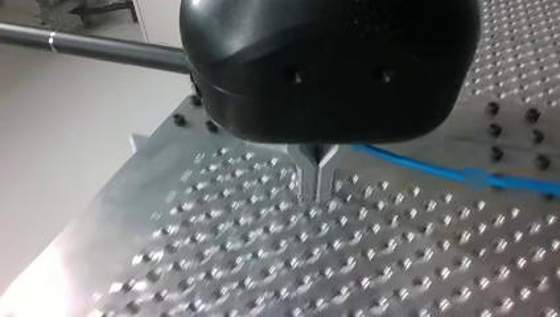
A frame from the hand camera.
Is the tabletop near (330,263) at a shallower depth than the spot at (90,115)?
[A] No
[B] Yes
B

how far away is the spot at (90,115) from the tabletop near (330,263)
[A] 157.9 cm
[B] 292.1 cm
A

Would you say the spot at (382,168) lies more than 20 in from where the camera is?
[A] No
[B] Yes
A

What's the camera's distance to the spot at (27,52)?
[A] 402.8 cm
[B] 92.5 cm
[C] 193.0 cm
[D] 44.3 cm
C

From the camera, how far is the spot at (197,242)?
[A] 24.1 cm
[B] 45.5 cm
A

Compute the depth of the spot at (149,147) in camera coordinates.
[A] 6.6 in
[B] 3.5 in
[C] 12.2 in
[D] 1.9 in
C

